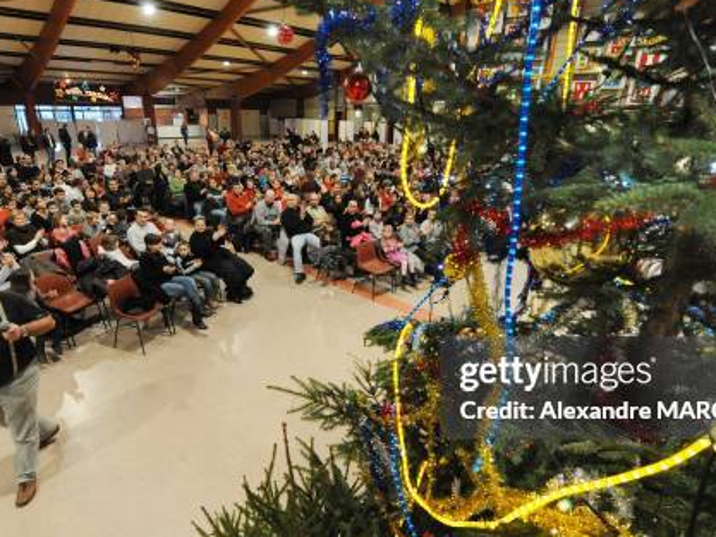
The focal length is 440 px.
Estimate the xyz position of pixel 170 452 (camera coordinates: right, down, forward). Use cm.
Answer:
(-130, 127, 298)

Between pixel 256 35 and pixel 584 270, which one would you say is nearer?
pixel 584 270

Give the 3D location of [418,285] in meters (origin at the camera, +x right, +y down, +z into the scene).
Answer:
(0.81, 0.24, 6.01)

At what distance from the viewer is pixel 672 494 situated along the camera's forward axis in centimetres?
105

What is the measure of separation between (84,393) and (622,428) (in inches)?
153

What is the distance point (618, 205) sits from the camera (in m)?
0.60

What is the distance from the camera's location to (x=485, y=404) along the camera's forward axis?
113 cm

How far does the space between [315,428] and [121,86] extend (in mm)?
21668

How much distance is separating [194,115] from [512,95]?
2571 cm

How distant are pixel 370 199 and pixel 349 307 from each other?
2721mm

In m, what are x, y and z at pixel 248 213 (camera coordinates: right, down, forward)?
(-1.89, -0.94, 7.42)

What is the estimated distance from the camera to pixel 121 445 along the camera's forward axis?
9.94 ft

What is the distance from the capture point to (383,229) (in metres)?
6.07

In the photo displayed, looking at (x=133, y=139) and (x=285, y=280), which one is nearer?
(x=285, y=280)

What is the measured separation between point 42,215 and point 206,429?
4438 mm

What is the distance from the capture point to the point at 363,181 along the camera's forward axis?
8.62 meters

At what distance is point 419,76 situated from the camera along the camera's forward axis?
0.87 metres

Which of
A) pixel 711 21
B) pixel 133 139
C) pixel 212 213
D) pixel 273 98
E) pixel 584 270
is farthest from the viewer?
pixel 273 98

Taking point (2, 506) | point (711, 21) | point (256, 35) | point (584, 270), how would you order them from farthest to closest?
point (256, 35), point (2, 506), point (584, 270), point (711, 21)

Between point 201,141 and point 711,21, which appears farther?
point 201,141

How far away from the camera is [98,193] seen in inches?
307

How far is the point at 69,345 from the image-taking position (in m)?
4.25

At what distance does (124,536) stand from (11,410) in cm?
98
